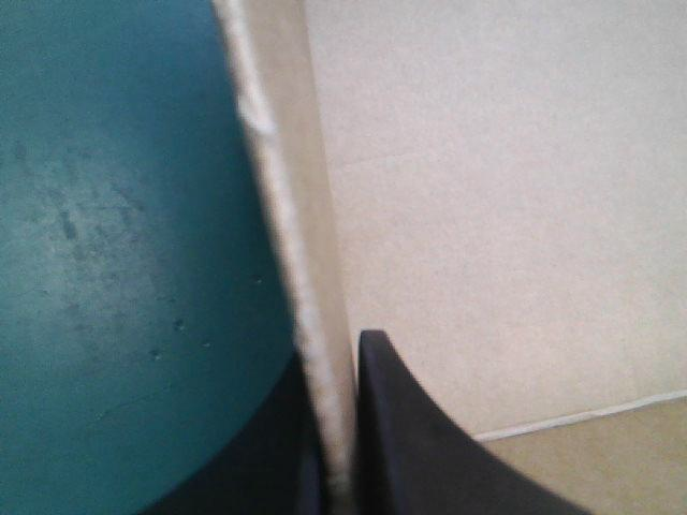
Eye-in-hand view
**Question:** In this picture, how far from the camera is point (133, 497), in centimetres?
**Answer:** The depth is 19.5 cm.

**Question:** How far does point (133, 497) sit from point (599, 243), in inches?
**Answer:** Close to 7.5 in.

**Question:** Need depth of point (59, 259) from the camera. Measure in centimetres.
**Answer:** I'd estimate 17.1 cm.

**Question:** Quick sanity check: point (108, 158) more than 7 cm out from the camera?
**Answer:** Yep.

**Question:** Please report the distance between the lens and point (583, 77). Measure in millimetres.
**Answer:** Maybe 172 mm.

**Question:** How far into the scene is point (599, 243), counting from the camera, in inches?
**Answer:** That's 7.3 in.

